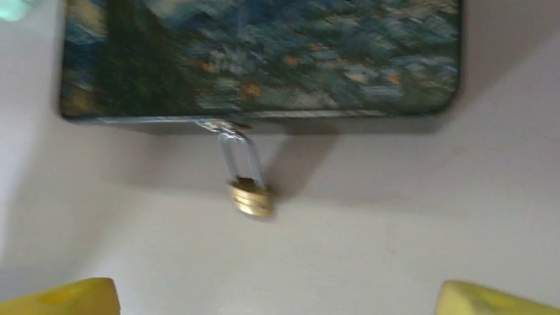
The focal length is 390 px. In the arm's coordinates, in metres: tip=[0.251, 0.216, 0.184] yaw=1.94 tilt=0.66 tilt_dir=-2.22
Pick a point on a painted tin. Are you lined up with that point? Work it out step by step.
Painted tin: at (257, 24)
Going straight down, the gripper lands at: (375, 233)
Gap right in the image ≈ -0.045 m
Gap up in the image ≈ 0.112 m
Image right, in the arm's axes = (cos(yaw), sin(yaw)) = (cos(1.94), sin(1.94)) = (-0.361, 0.933)
Image up, in the arm's axes = (-sin(yaw), cos(yaw)) = (-0.933, -0.361)
Move = gap right × image right + gap up × image up = -0.045 × (-0.361, 0.933) + 0.112 × (-0.933, -0.361) = (-0.088, -0.082) m
Goal = tip + move = (0.251, 0.216) + (-0.088, -0.082) = (0.163, 0.134) m
Length of the move = √((-0.088)² + (-0.082)²) = 0.120 m
Lined up (within 0.02 m)? 0.120 ≥ 0.02, so no
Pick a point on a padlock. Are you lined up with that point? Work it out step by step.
Padlock: at (251, 196)
Going straight down, the gripper lands at: (375, 233)
Gap right in the image ≈ -0.077 m
Gap up in the image ≈ 0.025 m
Image right, in the arm's axes = (cos(yaw), sin(yaw)) = (cos(1.94), sin(1.94)) = (-0.361, 0.933)
Image up, in the arm's axes = (-sin(yaw), cos(yaw)) = (-0.933, -0.361)
Move = gap right × image right + gap up × image up = -0.077 × (-0.361, 0.933) + 0.025 × (-0.933, -0.361) = (0.004, -0.081) m
Goal = tip + move = (0.251, 0.216) + (0.004, -0.081) = (0.255, 0.135) m
Length of the move = √(0.004² + (-0.081)²) = 0.081 m
Lined up (within 0.02 m)? 0.081 ≥ 0.02, so no
